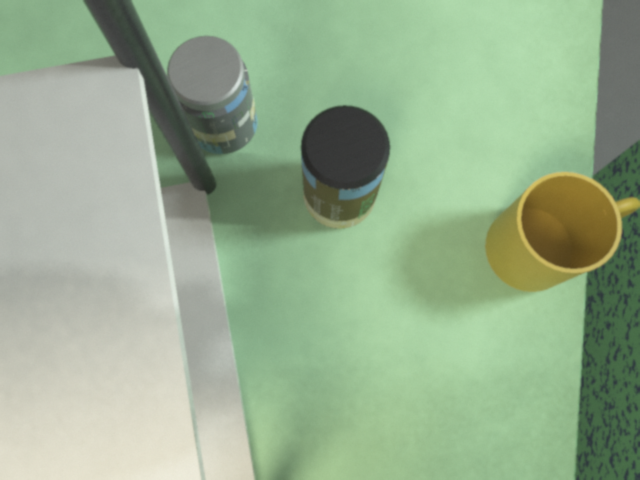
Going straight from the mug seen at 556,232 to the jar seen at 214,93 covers 32.3 cm.
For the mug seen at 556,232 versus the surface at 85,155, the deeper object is the mug seen at 556,232.
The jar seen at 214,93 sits 49.1 cm from the camera.
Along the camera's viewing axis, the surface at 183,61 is 49.7 cm out.
